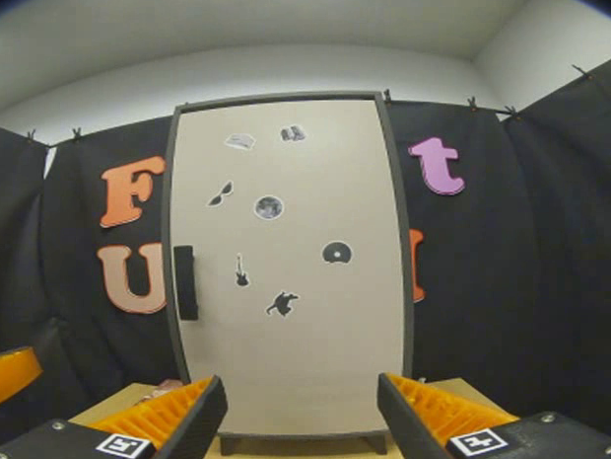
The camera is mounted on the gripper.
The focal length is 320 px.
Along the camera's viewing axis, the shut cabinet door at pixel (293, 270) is 41.6 cm out.
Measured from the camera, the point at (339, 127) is 44.8 cm away.
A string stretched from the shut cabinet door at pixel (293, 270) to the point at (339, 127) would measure 24.7 cm.
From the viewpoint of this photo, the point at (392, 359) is 38.9 cm away.
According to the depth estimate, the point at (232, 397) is 38.9 cm from the camera.
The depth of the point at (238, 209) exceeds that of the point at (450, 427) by 34.5 cm.
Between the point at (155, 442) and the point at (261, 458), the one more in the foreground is the point at (155, 442).
